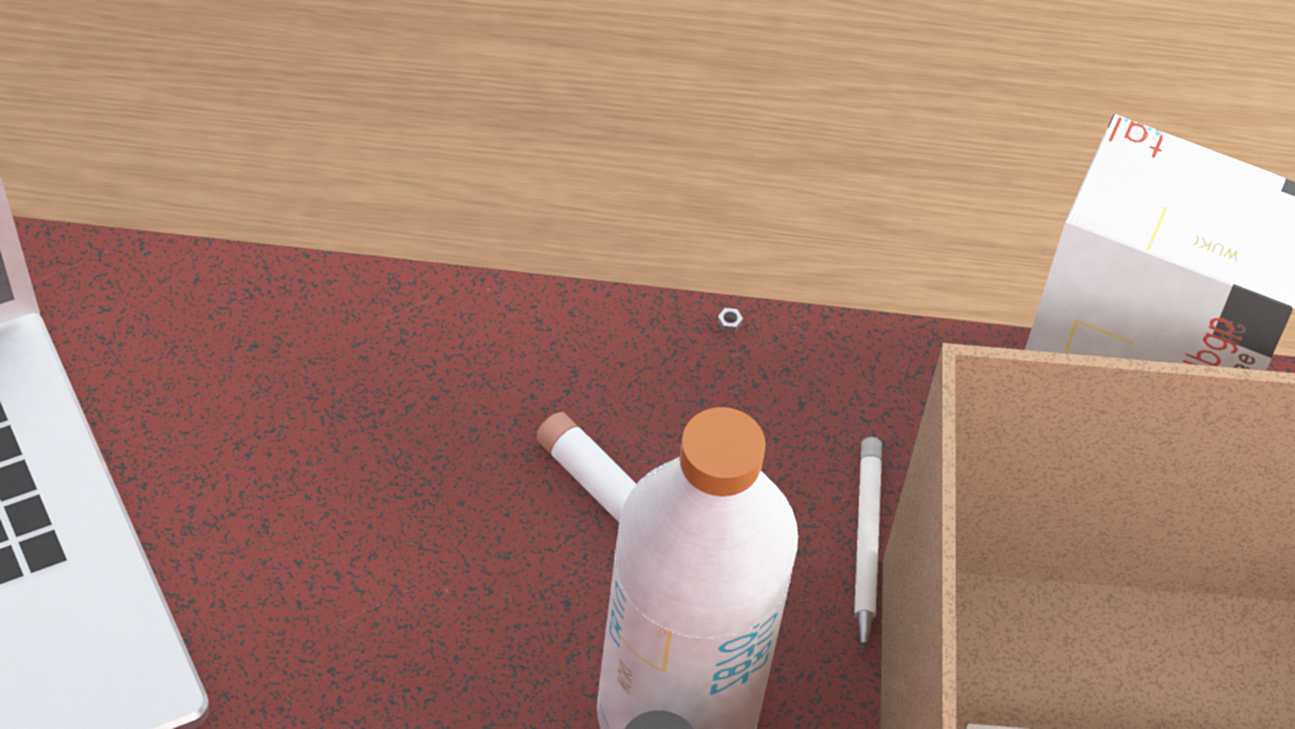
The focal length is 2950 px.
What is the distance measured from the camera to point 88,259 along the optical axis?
134.3 centimetres

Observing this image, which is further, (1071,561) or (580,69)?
(580,69)

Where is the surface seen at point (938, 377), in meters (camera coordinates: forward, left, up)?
(1.147, -0.113, -0.005)

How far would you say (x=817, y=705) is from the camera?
1243 millimetres

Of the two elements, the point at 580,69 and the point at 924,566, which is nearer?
the point at 924,566

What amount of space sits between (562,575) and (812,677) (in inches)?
4.57

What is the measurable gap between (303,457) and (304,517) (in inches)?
1.20

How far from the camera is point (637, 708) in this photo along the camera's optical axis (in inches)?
46.31

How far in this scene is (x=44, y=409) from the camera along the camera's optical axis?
1.283 m

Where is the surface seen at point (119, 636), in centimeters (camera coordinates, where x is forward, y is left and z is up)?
(122.4, 21.9, -11.3)

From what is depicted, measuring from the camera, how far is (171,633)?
4.025 feet

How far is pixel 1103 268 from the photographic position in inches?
47.54

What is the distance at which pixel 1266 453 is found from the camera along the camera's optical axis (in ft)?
3.893

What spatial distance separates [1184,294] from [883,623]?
0.192m

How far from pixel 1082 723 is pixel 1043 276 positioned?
4.094 feet

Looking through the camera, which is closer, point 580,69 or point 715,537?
point 715,537

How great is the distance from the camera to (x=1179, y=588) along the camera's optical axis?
4.201 ft
